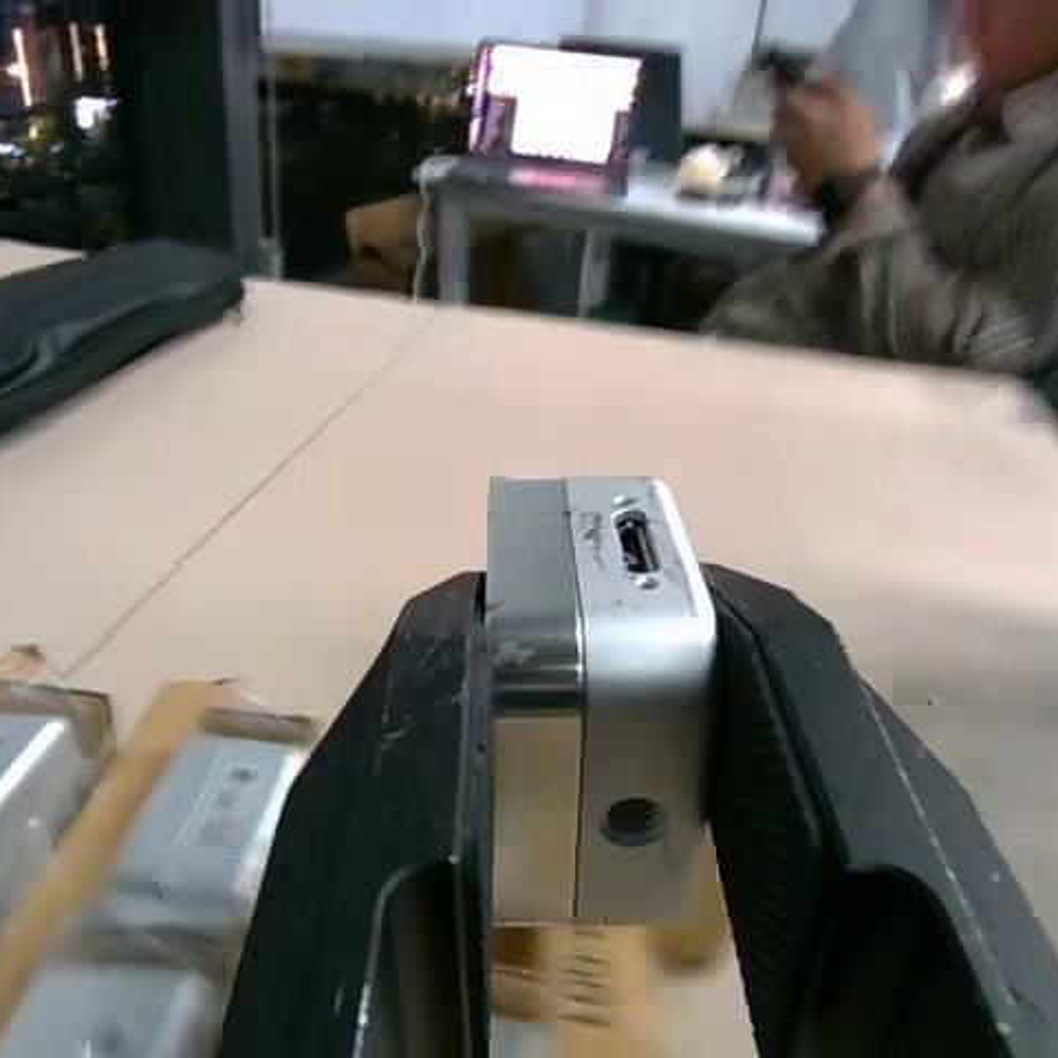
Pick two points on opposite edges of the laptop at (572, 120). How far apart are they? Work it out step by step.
Real span ≈ 25.6 cm
Edges: (473, 110), (633, 127)
Apparent span = √((633 - 473)² + (127 - 110)²) = 161 px
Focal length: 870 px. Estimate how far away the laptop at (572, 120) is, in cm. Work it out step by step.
Depth = focal length × real span / apparent span = 870 × 25.6 / 161 = 138.3 cm
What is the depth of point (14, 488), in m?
0.339
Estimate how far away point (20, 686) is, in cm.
17.4
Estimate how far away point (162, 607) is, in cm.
28.1
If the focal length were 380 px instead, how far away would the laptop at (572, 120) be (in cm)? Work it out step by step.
Depth = focal length × real span / apparent span = 380 × 25.6 / 161 = 60.4 cm
